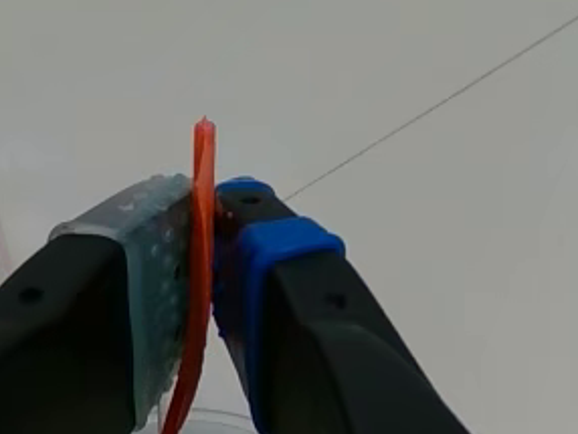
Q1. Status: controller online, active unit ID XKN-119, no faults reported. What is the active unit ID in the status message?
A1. The active unit ID is XKN-119.

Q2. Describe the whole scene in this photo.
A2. Two dark gripper fingers reach in from the bottom, one with a bumpy translucent pad and the other with a blue band around it. A thin orange-red strip stands upright between them. Behind is a plain pale surface crossed by a thin diagonal line, and a curved clear edge shows at the bottom.

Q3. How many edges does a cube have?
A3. Twelve edges

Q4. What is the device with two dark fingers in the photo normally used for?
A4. Grasping and holding objects

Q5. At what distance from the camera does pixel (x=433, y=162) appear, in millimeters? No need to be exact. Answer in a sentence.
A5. The distance between the lens and pixel (x=433, y=162) is 372mm.

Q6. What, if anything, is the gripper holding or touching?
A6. The gripper is holding a thin orange-red strip between its two fingers.

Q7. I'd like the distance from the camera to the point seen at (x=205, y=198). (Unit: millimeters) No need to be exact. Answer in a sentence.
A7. The point seen at (x=205, y=198) sits 120mm from the camera.

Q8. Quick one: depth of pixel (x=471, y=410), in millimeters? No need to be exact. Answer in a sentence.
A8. The photo places pixel (x=471, y=410) at a depth of 296mm.

